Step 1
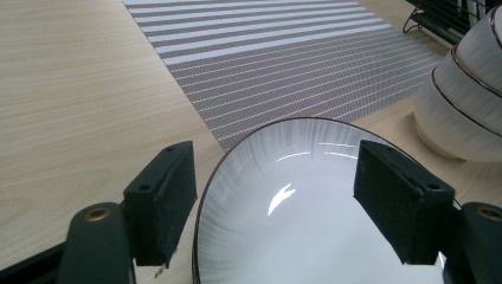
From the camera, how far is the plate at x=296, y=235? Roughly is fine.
Roughly 18 cm.
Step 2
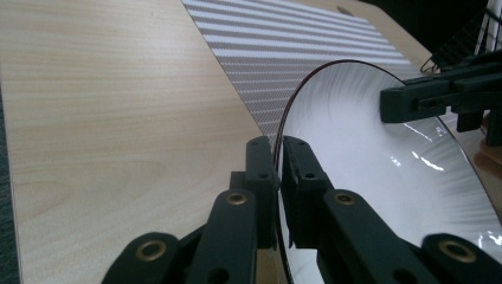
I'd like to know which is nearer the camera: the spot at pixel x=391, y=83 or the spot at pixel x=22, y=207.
Should be the spot at pixel x=22, y=207.
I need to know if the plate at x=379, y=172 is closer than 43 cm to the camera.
yes
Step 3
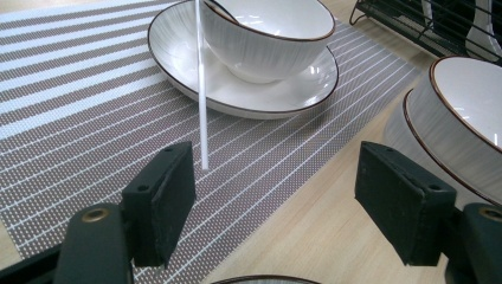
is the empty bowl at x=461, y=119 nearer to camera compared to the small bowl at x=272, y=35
yes
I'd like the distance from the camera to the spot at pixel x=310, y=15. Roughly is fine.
About 24 cm from the camera.
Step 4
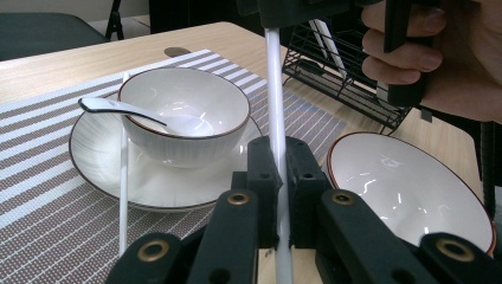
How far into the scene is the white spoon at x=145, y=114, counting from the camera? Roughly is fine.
Roughly 21 cm.
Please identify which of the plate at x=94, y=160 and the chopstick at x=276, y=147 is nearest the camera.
It's the chopstick.
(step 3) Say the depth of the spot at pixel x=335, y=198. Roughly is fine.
Its depth is about 20 cm.
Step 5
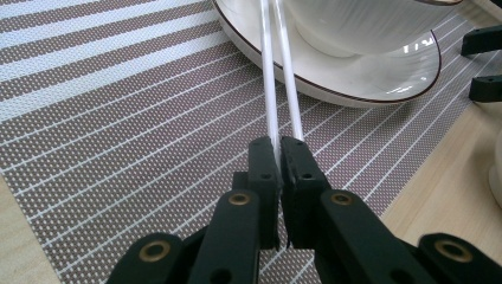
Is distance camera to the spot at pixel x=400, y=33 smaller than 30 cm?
yes
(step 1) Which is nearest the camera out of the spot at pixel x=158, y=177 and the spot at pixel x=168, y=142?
It's the spot at pixel x=158, y=177.
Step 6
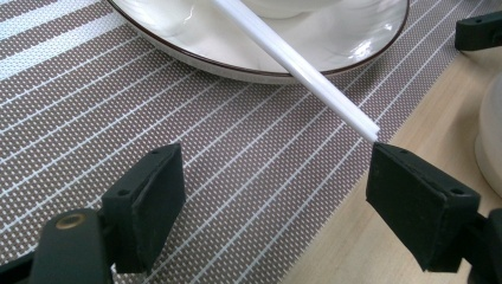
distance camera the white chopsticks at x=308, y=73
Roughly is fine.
It's roughly 10 cm from the lens.
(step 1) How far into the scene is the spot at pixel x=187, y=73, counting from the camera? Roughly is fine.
Close to 28 cm.
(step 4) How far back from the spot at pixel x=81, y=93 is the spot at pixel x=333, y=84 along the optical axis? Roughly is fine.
About 14 cm.
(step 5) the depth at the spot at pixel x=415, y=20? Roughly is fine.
Somewhere near 14 cm.
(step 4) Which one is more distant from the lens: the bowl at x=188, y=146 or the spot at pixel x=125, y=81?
I'd go with the spot at pixel x=125, y=81.
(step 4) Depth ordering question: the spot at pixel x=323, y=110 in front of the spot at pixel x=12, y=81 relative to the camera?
no
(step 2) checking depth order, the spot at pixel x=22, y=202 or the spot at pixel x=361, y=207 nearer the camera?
Looks like the spot at pixel x=361, y=207.
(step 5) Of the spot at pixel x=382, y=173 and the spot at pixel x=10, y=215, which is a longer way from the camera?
The farther one is the spot at pixel x=382, y=173.
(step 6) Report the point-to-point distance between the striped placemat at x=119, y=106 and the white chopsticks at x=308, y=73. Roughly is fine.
Roughly 9 cm in a straight line.
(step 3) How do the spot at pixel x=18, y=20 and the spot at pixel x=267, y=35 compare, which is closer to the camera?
The spot at pixel x=267, y=35 is the nearer one.
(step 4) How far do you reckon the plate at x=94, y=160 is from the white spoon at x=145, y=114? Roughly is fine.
I'd say 7 cm.
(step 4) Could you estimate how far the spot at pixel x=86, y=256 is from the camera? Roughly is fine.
The spot at pixel x=86, y=256 sits about 18 cm away.
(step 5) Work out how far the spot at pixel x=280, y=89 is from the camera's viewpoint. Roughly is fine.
Looks like 17 cm.
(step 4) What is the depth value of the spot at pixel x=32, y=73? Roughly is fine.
I'd estimate 33 cm.
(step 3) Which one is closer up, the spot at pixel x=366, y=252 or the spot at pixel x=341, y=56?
The spot at pixel x=366, y=252 is nearer.
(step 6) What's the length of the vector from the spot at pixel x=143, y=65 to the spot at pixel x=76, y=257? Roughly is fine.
roughly 11 cm
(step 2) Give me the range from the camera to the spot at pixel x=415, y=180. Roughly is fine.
It's 19 cm away.
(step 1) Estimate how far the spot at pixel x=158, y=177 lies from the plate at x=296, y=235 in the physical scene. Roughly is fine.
Approximately 14 cm.
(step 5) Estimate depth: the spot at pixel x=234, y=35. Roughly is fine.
15 cm.
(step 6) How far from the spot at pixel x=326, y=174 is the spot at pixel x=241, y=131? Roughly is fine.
I'd say 5 cm.
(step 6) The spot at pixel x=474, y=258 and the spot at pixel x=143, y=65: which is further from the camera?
The spot at pixel x=143, y=65 is more distant.
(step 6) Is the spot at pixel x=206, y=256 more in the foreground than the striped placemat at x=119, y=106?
yes
